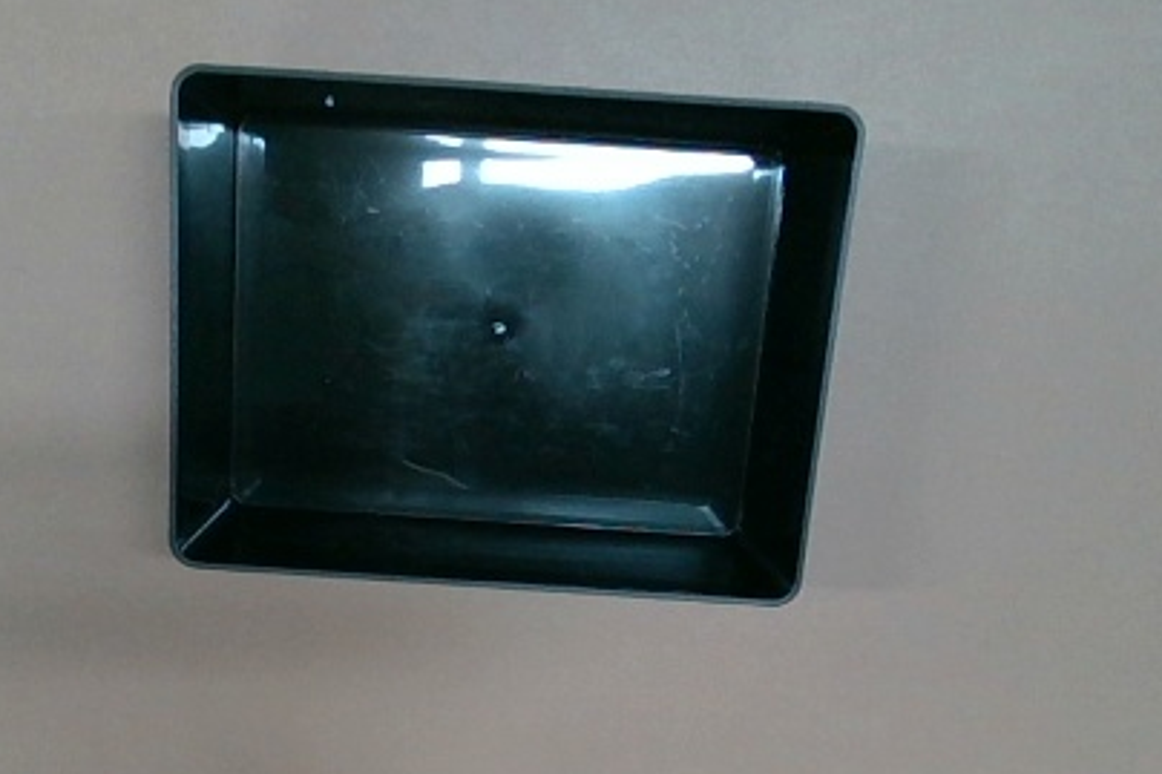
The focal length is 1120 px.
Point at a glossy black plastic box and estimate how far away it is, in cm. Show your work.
Location: (501, 335)
Edges: (177, 314), (825, 356)
Size in the image = √((825 − 177)² + (356 − 314)²) = 649 px
Actual size ≈ 32.9 cm
Depth = focal length × actual size ÷ size in the image = 1120 × 32.9 ÷ 649 = 56.8 cm
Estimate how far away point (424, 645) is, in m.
0.68
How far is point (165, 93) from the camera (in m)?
0.60
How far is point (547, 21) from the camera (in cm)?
58.8
